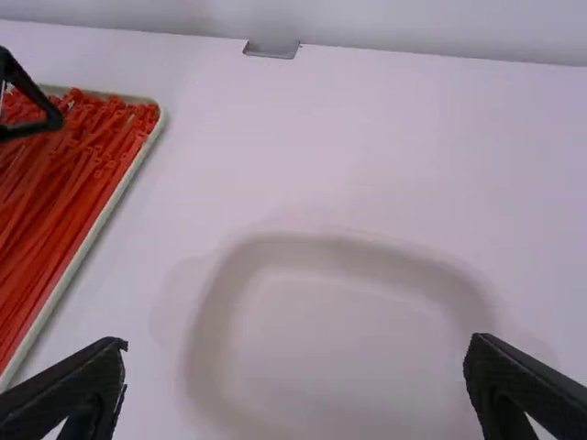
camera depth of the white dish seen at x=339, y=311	0.258 m
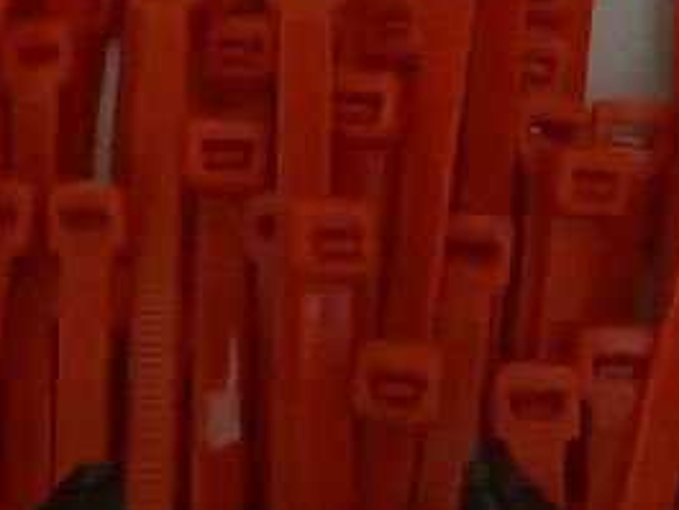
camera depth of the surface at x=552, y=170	0.115 m
